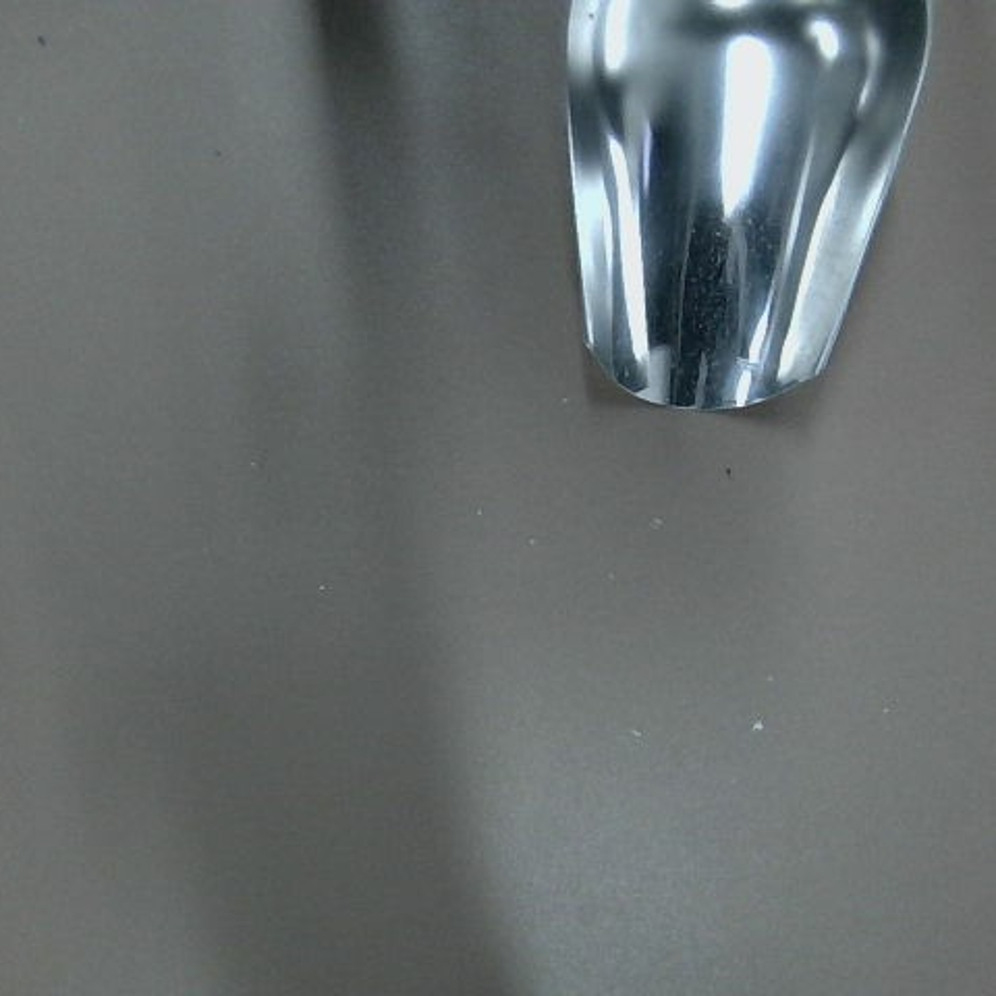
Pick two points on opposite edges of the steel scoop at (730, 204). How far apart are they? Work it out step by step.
Actual size ≈ 8.5 cm
Edge pixels: (575, 204), (880, 204)
Size in the image = 880 - 575 = 305 px
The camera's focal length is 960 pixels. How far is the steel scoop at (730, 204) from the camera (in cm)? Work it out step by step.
Distance from the camera = focal length × actual size / size in the image = 960 × 8.5 / 305 = 26.8 cm
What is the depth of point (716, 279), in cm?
27.6
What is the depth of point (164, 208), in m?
0.297
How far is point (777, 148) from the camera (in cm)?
26.8
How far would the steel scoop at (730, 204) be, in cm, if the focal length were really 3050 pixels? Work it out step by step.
Distance from the camera = focal length × actual size / size in the image = 3050 × 8.5 / 305 = 85.0 cm
